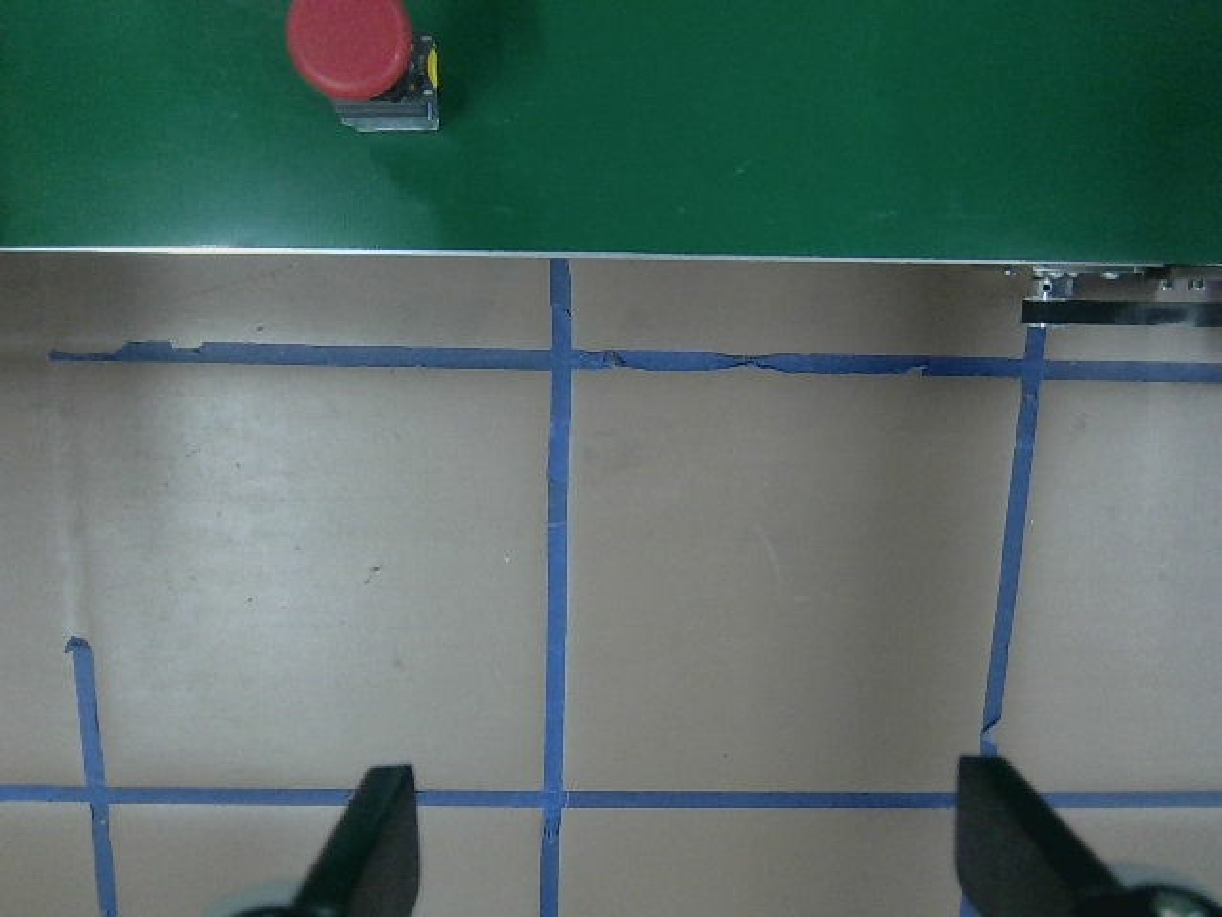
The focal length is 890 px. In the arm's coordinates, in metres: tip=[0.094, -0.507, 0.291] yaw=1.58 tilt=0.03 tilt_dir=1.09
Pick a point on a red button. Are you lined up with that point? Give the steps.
Red button: pixel (354, 42)
Where the gripper would land: (624, 498)
Offset right in the picture ≈ -0.090 m
Offset up in the picture ≈ 0.179 m
Picture right, in the arm's axes = (cos(yaw), sin(yaw)) = (cos(1.58), sin(1.58)) = (-0.009, 1.000)
Picture up, in the arm's axes = (-sin(yaw), cos(yaw)) = (-1.000, -0.009)
Move = offset right × picture right + offset up × picture up = -0.090 × (-0.009, 1.000) + 0.179 × (-1.000, -0.009) = (-0.178, -0.092) m
Goal = tip + move = (0.094, -0.507) + (-0.178, -0.092) = (-0.084, -0.599) m
Length of the move = √((-0.178)² + (-0.092)²) = 0.200 m
Lined up (within 0.02 m)? 0.200 ≥ 0.02, so no
